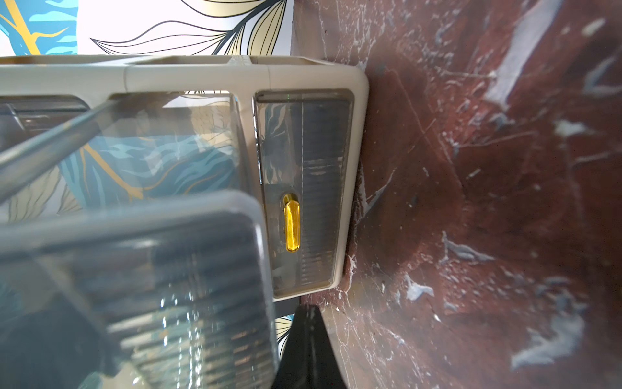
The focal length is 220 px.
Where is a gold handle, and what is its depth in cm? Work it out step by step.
Position in the image: (292, 207)
Edge pixels: (291, 194), (293, 252)
Apparent span = sqrt((293 - 291)^2 + (252 - 194)^2) = 58 px
Real span: about 4.9 cm
Distance from the camera = focal length * real span / apparent span = 220 * 4.9 / 58 = 18.6 cm
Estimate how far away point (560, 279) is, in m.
0.064
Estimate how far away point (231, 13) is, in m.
0.374
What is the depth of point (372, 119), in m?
0.155
